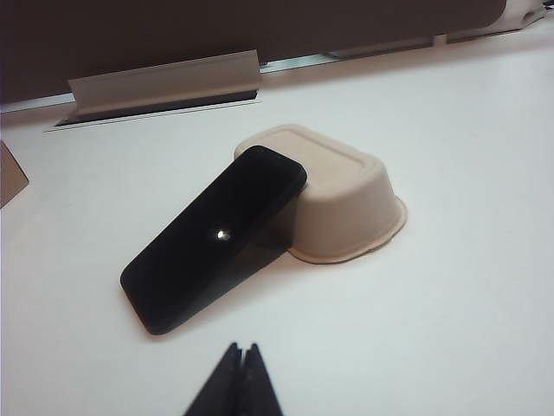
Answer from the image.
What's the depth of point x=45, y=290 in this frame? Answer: About 337 millimetres.
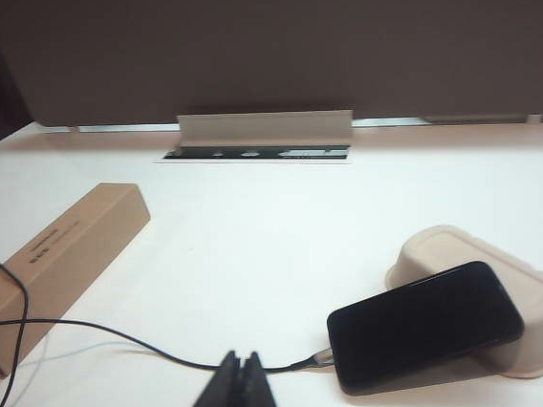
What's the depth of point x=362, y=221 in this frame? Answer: About 602 millimetres.
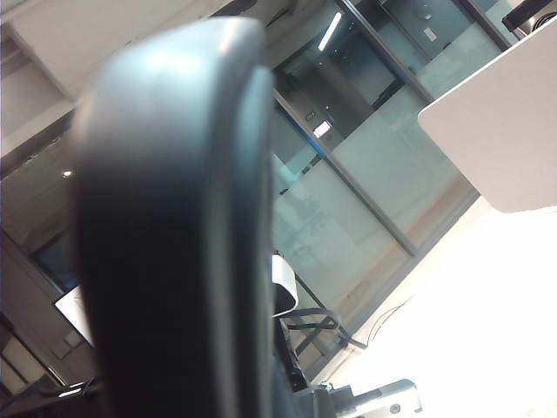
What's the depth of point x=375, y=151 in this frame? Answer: About 2941 millimetres.
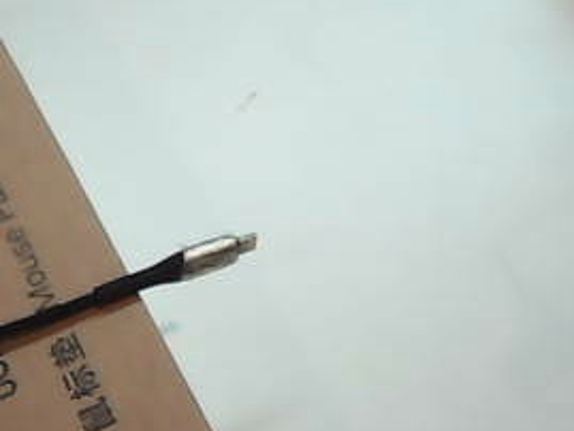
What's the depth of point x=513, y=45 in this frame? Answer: About 456 millimetres.
